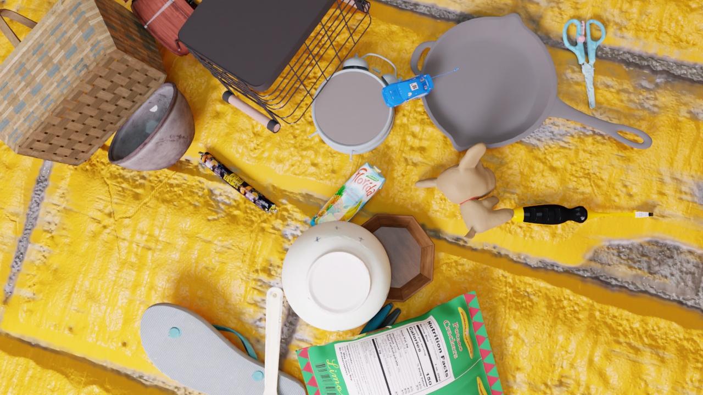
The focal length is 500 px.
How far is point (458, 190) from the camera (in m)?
0.645
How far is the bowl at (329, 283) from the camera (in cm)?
67.5
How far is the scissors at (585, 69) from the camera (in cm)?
73.5
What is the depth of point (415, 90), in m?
0.683
